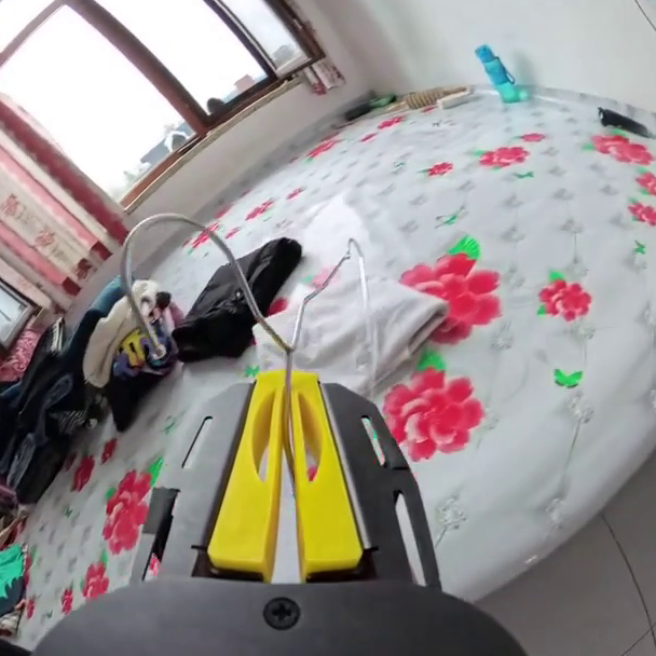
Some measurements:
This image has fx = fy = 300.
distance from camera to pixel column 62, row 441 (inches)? 31.5
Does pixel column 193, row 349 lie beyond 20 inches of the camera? Yes
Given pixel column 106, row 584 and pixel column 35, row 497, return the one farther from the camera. pixel column 35, row 497
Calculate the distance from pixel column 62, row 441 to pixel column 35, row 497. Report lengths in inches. 11.2
